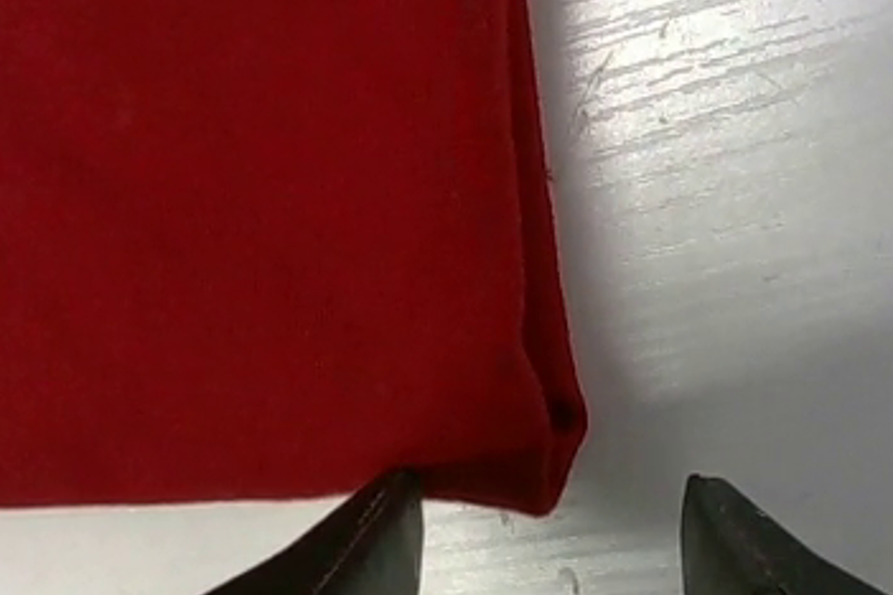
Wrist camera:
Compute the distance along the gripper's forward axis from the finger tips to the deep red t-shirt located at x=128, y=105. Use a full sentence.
Only counting the approach direction, the deep red t-shirt located at x=128, y=105 is forward of the fingertip plane by 5.1 cm.
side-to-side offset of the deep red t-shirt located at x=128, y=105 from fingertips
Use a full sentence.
The left/right displacement of the deep red t-shirt located at x=128, y=105 relative to the tool tip is 6.7 cm left.
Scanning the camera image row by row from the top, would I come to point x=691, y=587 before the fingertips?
No.
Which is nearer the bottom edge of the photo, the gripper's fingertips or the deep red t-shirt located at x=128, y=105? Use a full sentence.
The gripper's fingertips are nearer the bottom of the photo than the deep red t-shirt located at x=128, y=105.
